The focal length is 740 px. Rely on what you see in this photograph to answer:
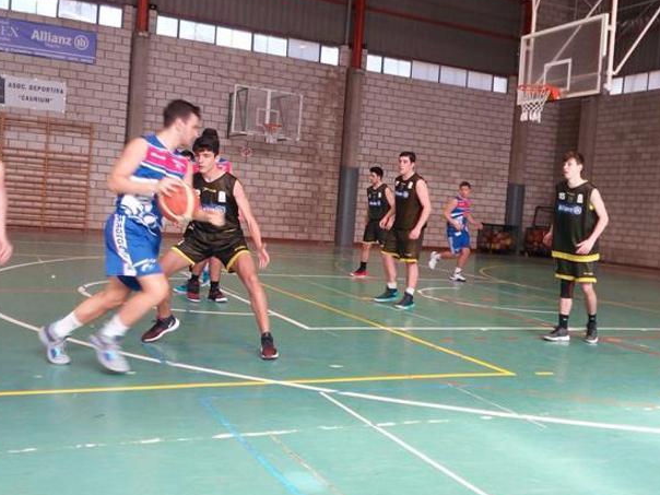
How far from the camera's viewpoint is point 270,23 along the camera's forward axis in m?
22.9

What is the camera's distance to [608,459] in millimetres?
3942

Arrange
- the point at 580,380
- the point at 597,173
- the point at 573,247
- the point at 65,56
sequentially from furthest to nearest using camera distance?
the point at 597,173 → the point at 65,56 → the point at 573,247 → the point at 580,380

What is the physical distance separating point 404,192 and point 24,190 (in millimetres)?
14512

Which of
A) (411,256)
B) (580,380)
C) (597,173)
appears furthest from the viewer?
(597,173)

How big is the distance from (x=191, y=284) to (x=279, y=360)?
353 cm

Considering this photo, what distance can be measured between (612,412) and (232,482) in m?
2.85

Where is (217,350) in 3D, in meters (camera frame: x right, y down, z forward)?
(-0.94, 0.87, 6.35)

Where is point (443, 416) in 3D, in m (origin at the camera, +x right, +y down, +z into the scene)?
(0.71, 1.06, 4.62)

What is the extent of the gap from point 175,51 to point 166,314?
54.9 ft

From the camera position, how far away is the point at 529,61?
695 inches

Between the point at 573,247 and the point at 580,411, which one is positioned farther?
the point at 573,247

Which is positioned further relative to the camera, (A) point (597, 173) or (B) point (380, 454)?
(A) point (597, 173)

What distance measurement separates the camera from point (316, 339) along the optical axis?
23.4 feet

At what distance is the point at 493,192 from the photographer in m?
26.5

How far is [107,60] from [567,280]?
1707 centimetres

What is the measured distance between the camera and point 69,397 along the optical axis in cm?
464

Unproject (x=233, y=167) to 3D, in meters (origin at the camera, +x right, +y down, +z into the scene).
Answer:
(-2.94, -2.44, 22.90)

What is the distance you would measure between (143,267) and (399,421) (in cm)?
199

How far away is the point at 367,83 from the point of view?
24.3m

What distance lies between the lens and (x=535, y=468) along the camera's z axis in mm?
3738

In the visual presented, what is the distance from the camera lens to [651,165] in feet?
74.2

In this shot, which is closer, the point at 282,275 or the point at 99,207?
the point at 282,275
